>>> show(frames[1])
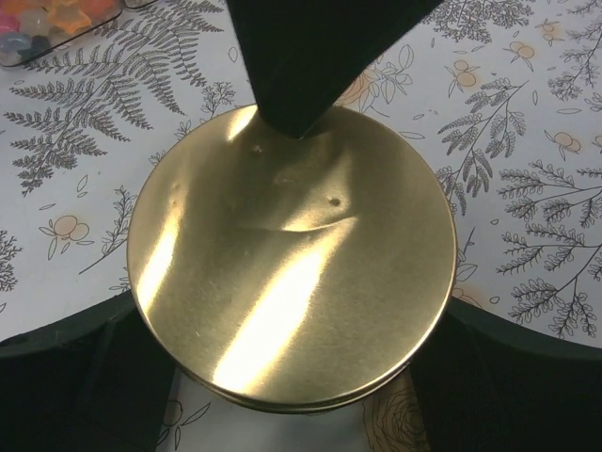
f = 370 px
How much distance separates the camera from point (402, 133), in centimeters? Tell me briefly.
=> 18.9 centimetres or so.
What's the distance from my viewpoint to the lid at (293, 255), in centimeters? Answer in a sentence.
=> I'd say 8.8 centimetres.
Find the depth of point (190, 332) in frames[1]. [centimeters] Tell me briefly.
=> Around 8.1 centimetres.
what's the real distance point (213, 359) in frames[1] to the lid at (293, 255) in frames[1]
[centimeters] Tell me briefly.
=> Close to 2.9 centimetres.
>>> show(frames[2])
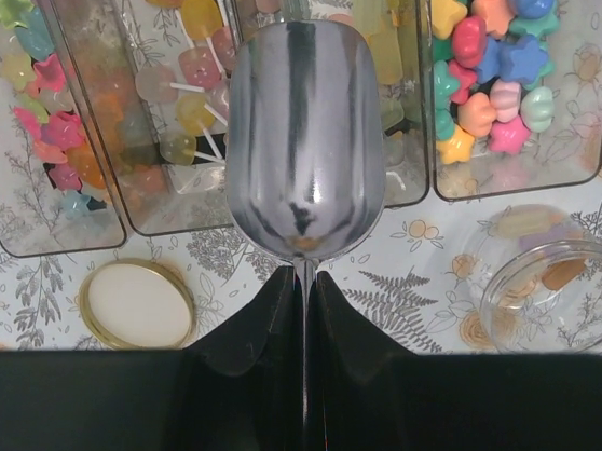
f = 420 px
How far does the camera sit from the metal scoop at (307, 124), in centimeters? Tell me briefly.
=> About 11.6 centimetres.
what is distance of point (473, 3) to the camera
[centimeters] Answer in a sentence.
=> That's 20.8 centimetres.
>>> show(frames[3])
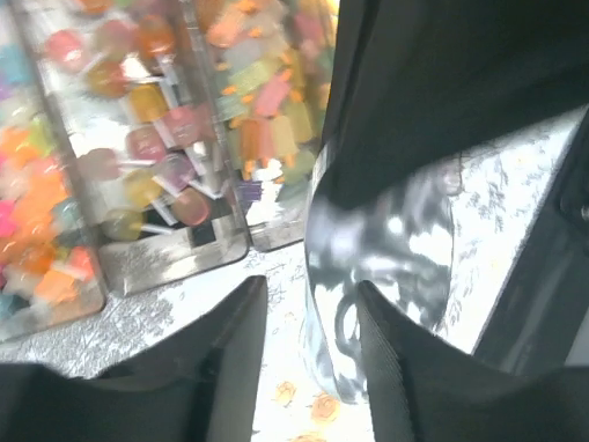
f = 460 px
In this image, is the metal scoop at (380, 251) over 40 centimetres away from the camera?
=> No.
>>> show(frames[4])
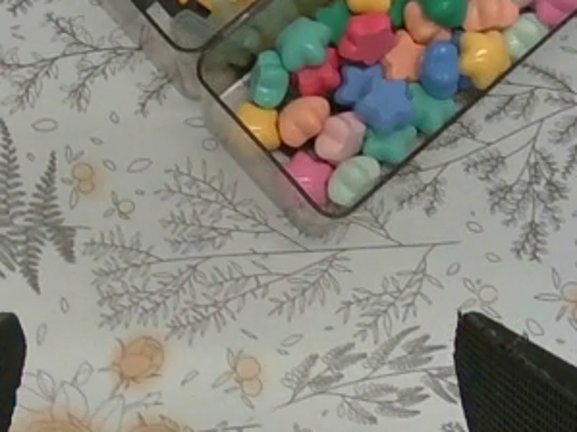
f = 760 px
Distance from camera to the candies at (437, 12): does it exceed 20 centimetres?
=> Yes.
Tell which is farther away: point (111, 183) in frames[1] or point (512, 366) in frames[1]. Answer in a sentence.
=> It would be point (111, 183) in frames[1].
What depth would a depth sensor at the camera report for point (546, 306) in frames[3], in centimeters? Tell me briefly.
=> About 43.6 centimetres from the camera.
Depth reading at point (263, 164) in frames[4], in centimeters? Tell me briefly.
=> 31.6 centimetres from the camera.
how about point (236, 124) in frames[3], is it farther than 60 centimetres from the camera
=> No.
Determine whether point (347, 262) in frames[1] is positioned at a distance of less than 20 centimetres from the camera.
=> Yes.
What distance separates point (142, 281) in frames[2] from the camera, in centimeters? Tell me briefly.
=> Depth: 31.1 centimetres.
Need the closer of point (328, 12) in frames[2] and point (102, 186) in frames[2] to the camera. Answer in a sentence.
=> That's point (328, 12) in frames[2].
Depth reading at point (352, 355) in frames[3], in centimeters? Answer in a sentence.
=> It's 16.2 centimetres away.
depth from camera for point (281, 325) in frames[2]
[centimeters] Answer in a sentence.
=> The depth is 9.4 centimetres.
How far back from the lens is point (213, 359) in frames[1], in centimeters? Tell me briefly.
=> 7.8 centimetres or so.
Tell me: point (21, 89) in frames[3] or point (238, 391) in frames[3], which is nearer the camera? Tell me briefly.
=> Point (238, 391) in frames[3], I think.
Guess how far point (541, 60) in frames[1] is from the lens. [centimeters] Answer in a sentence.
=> It's roughly 21.7 centimetres from the lens.
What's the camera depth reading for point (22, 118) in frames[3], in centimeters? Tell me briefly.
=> About 26.9 centimetres.
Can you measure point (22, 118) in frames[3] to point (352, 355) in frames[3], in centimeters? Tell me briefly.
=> About 23.4 centimetres.
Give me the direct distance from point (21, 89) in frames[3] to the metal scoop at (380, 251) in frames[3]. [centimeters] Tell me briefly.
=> Straight line: 23.7 centimetres.
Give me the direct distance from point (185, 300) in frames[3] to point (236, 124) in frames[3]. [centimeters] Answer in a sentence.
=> The distance is about 12.3 centimetres.
